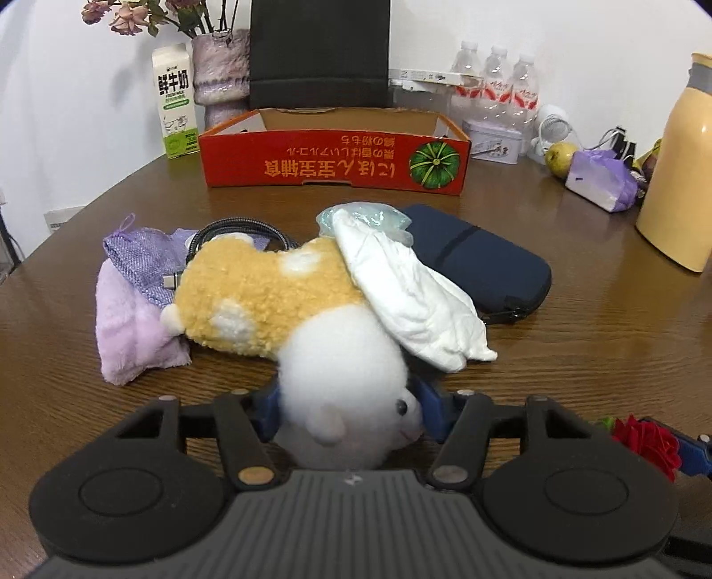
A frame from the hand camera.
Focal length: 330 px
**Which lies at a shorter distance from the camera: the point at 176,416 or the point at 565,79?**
For the point at 176,416 versus the point at 565,79, closer to the camera is the point at 176,416.

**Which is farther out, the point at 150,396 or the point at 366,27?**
Of the pair the point at 150,396 and the point at 366,27, the one farther out is the point at 366,27.

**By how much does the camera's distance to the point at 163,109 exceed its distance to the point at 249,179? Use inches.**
Seen from the camera, the point at 163,109 lies further off than the point at 249,179 by about 3.6 inches.

